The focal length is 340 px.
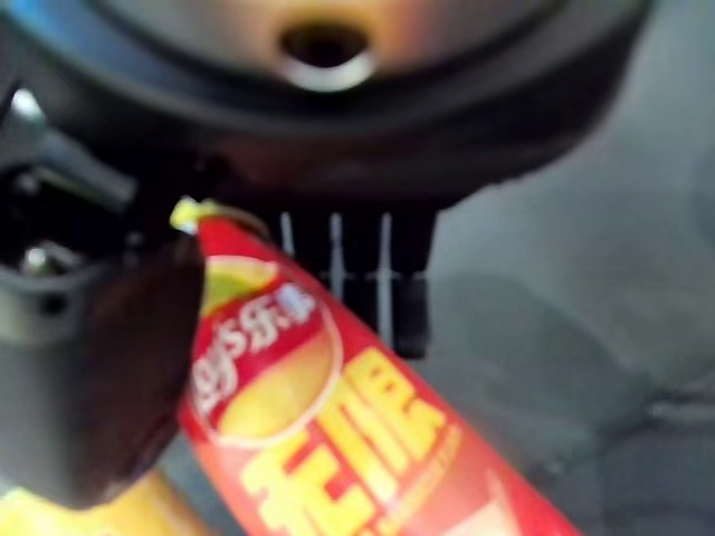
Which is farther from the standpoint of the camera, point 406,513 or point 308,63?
point 406,513

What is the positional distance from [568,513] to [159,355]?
242mm

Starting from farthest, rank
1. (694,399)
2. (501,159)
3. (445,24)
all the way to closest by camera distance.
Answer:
1. (694,399)
2. (501,159)
3. (445,24)

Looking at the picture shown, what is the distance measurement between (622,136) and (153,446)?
0.258m

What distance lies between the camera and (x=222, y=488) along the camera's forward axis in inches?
2.93

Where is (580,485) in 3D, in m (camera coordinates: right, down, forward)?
(0.137, 0.126, 0.206)

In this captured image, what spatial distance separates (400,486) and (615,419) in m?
0.206

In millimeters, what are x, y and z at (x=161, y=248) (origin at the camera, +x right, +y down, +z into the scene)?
(-35, -6, 60)

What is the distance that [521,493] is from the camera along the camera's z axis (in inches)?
3.12

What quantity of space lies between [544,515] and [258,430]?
0.226ft

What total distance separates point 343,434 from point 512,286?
0.575ft

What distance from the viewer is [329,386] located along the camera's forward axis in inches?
3.11

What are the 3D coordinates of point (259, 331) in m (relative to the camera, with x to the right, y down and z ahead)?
(-0.023, 0.012, 0.082)

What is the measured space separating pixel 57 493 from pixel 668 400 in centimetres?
28.2

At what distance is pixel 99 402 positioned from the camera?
2.57 inches

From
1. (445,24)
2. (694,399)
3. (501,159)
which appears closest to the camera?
(445,24)

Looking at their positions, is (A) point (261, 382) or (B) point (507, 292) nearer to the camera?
(A) point (261, 382)

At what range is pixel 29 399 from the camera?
0.197 feet

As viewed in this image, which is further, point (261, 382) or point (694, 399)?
point (694, 399)

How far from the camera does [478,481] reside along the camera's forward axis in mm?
77

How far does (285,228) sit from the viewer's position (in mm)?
110

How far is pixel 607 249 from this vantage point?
20.0 centimetres

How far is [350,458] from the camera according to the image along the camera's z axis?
76 millimetres
